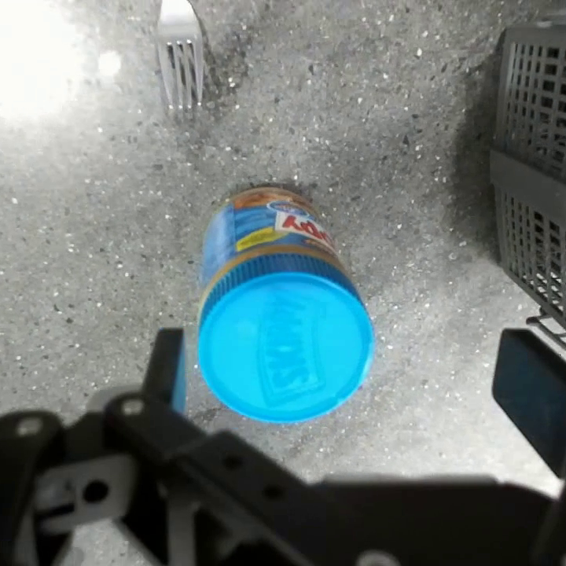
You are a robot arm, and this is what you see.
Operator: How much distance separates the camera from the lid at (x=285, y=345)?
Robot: ~227mm
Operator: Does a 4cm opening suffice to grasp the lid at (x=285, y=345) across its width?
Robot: no
